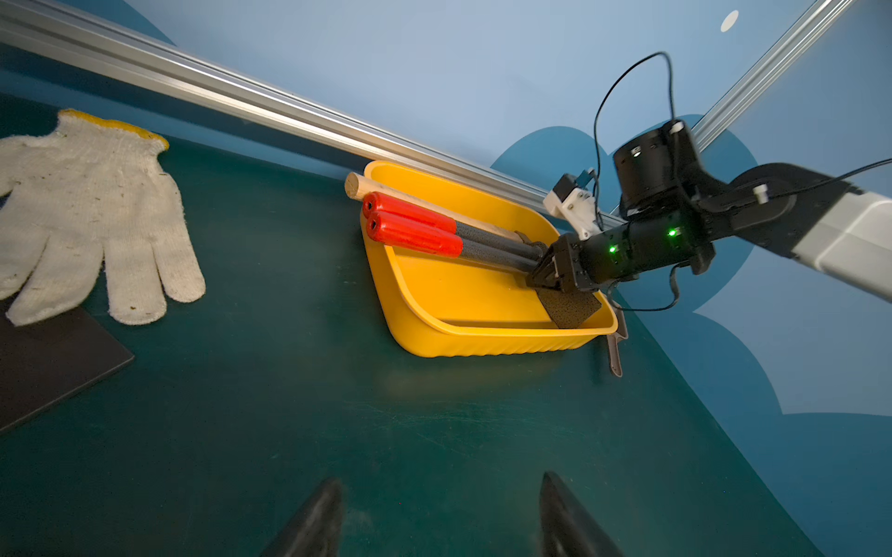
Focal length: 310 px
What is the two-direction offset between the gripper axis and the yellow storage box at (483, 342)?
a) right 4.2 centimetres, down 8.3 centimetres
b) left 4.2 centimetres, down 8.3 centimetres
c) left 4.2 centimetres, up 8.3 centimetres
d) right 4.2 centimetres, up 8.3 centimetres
a

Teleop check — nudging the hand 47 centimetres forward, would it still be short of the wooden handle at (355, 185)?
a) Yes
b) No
b

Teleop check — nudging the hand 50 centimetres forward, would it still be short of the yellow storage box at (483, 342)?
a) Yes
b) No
b

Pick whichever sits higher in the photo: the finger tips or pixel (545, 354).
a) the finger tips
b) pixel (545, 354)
b

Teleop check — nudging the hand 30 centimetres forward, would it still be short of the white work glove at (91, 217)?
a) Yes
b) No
b

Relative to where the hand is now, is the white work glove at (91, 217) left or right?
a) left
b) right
a

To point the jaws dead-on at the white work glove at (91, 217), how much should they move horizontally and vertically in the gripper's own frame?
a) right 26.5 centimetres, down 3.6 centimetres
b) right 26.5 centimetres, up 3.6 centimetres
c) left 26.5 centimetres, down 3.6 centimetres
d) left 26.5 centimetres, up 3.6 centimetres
d

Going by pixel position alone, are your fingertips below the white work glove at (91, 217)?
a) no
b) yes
b

